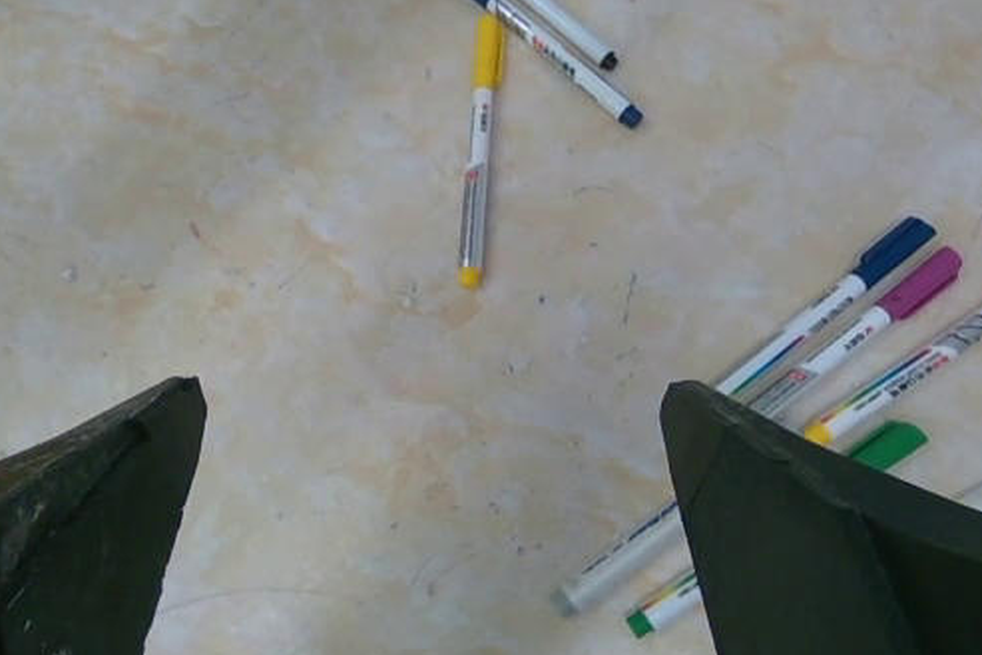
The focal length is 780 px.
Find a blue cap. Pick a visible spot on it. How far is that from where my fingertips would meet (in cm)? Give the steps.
Where the fingertips would meet: at (434, 395), depth ≈ 14.9 cm
Blue cap: at (903, 241), depth ≈ 33.5 cm
Forward = object depth - fingertip depth = 33.5 - 14.9 = 18.6 cm
Right of the fingertips ≈ 19.8 cm
Down from the fingertips ≈ -4.1 cm
Distance = √(forward² + right² + down²) = √(18.6² + 19.8² + (-4.1)²) = 27.5 cm
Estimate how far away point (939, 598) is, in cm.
6.9
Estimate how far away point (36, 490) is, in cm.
9.1
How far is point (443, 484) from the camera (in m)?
0.337
